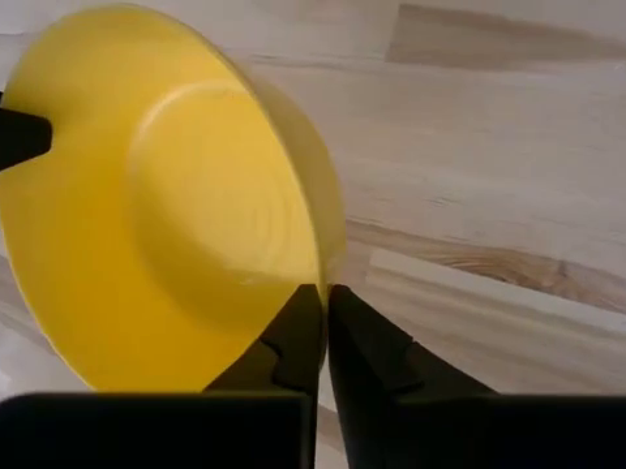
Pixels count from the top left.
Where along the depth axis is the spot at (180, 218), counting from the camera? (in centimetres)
16.2 centimetres.

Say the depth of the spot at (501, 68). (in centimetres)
20.3 centimetres.

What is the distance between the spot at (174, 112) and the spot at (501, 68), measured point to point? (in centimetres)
15.2 centimetres.

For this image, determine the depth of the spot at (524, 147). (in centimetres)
19.6 centimetres.

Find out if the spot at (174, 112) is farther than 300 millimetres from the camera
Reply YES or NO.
NO.

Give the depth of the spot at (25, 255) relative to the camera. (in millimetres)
153 millimetres.

